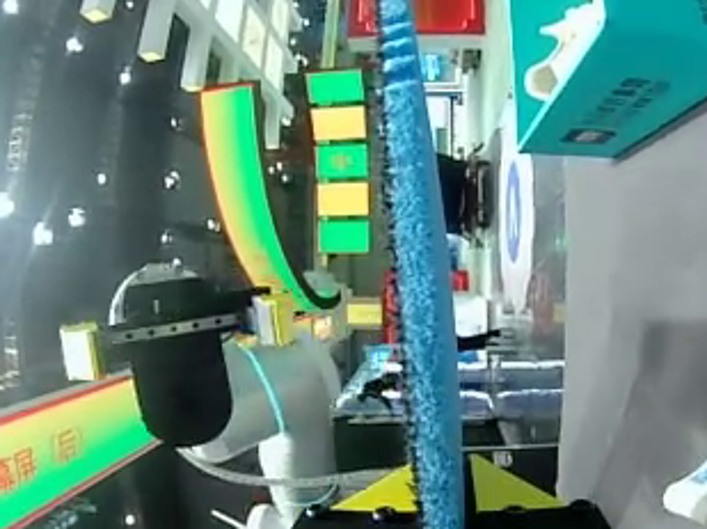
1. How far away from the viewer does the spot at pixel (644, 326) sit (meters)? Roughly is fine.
0.49 meters
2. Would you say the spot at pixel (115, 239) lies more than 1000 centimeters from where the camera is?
nope
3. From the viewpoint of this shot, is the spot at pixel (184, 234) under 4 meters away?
nope
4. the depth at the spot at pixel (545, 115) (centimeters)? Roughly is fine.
44 centimeters
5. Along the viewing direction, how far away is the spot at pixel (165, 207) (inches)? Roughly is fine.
290 inches
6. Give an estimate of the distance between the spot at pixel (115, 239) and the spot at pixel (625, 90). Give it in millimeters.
7116 millimeters
